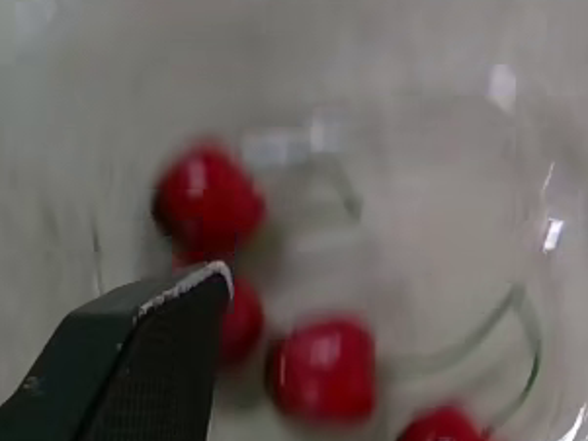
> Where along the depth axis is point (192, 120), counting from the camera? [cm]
About 25.9 centimetres from the camera.
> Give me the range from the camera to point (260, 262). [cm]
About 24.2 centimetres.
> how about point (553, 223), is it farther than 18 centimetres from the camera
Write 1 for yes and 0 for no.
1
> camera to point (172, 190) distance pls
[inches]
Maybe 9.1 inches.
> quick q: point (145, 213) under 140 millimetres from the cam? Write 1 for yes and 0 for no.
0
